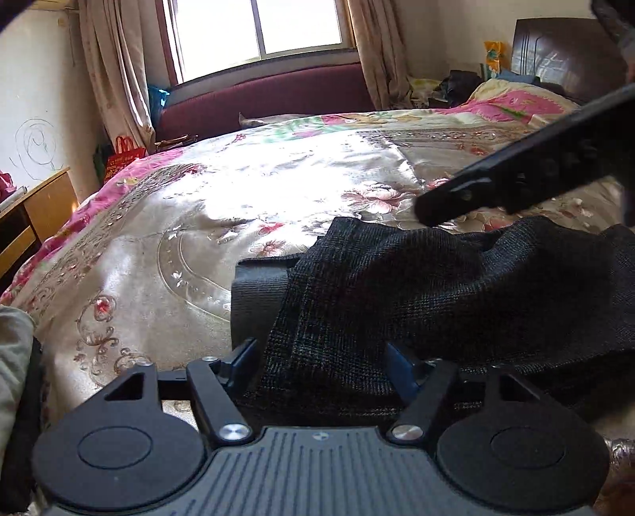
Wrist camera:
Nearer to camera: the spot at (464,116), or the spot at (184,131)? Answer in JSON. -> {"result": "spot at (464,116)"}
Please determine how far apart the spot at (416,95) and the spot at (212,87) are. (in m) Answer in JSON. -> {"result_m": 1.50}
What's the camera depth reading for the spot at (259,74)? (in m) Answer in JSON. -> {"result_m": 1.79}
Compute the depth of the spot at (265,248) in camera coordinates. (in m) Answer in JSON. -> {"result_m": 0.30}
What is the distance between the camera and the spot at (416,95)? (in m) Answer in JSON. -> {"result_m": 1.75}
